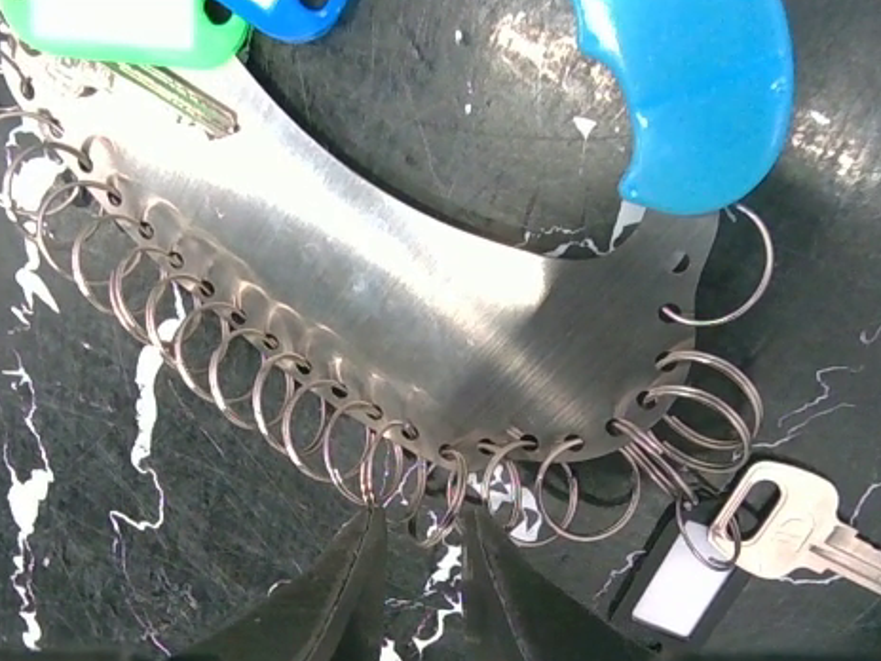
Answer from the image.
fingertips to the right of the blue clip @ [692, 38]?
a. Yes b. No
b
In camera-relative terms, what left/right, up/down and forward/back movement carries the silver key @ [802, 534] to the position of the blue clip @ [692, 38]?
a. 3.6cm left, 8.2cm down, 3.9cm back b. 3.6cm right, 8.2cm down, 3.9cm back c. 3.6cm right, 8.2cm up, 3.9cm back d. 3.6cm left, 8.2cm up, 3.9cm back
d
